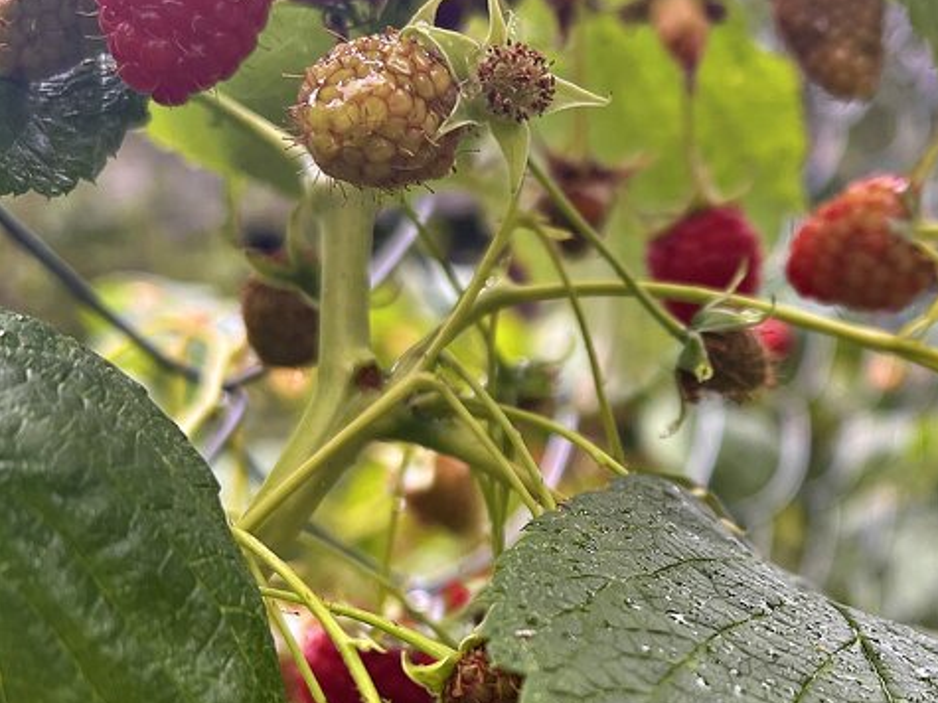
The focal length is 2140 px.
Of pixel x=79, y=524 and pixel x=182, y=60, the one nearer the lens is pixel x=79, y=524.
Relative to the camera, pixel x=652, y=642 sits at a depth of 18.2 centimetres.
From where the picture was taken, the unripe green raspberry at pixel x=380, y=113 is about 19.4 centimetres away.
Pixel x=660, y=684 lies at roughly 17.9 centimetres from the camera.
The Euclidean distance from the unripe green raspberry at pixel x=380, y=113 to pixel x=652, y=642 measures 5.5 centimetres.
The vector from pixel x=660, y=684 to pixel x=182, y=60 has a length of 7.6 centimetres.
